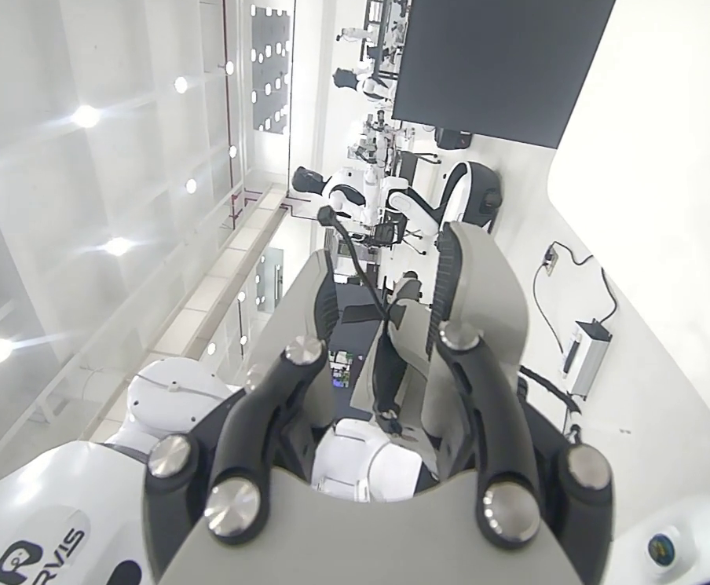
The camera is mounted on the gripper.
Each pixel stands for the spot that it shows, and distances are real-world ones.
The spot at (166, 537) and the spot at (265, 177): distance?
7.71 metres.

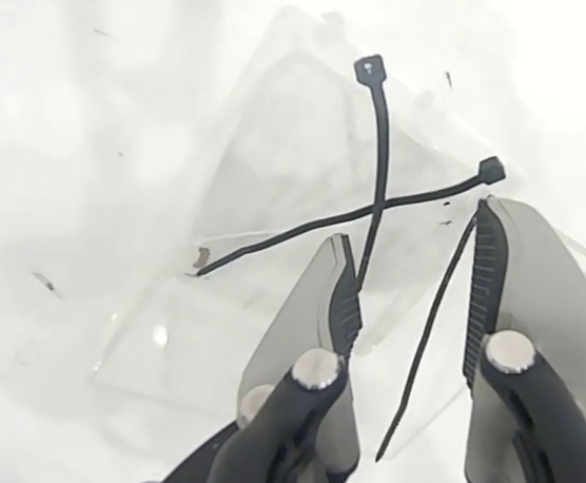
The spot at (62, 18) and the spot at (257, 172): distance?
0.06 metres.

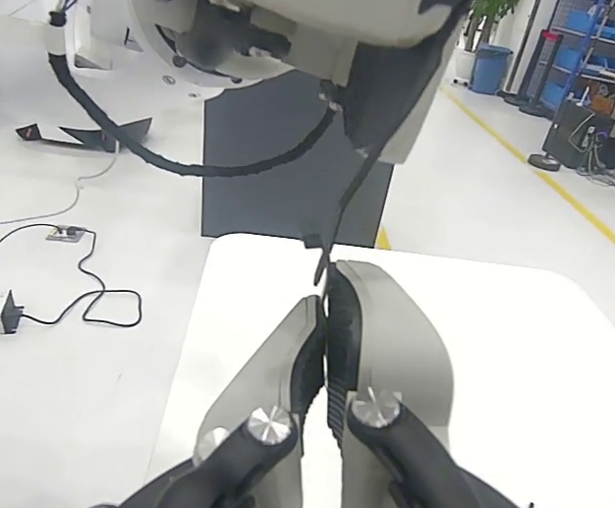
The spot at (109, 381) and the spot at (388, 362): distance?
1.41 metres.

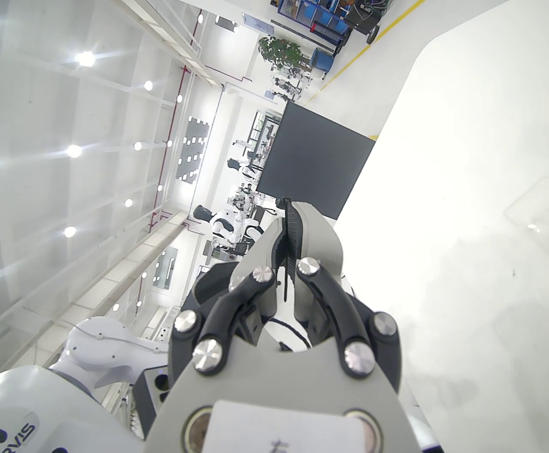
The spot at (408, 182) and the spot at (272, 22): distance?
5.89 metres.

